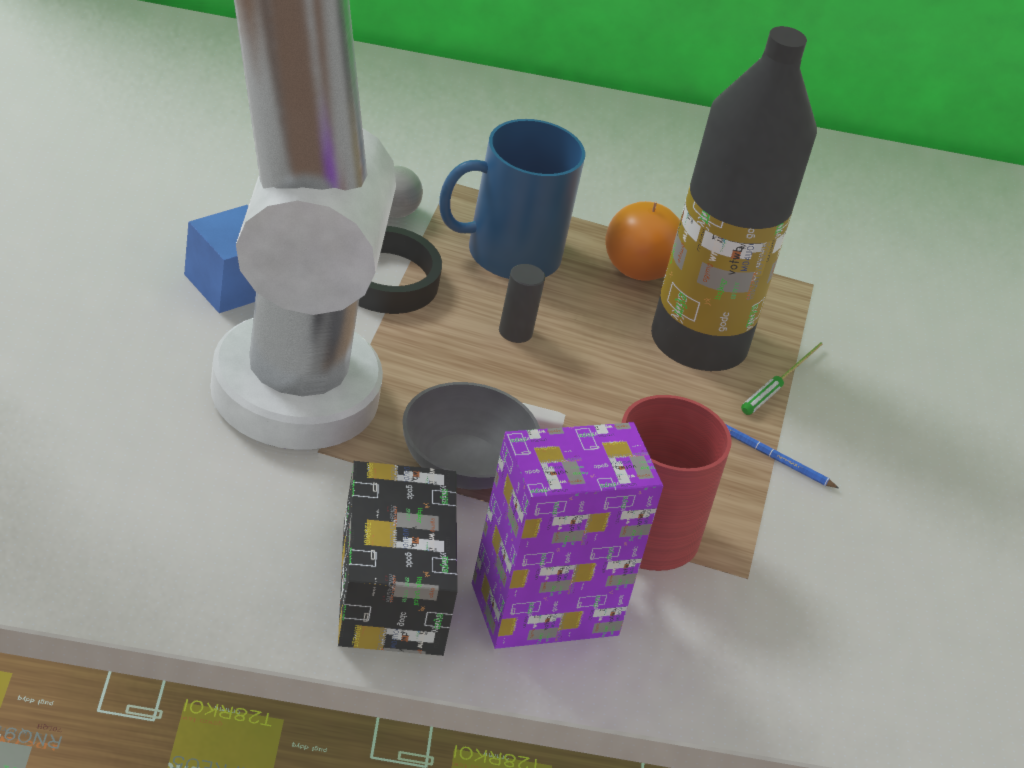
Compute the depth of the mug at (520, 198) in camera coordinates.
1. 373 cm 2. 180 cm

2

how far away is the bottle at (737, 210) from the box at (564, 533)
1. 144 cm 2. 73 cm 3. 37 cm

3

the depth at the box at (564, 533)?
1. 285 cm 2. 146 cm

2

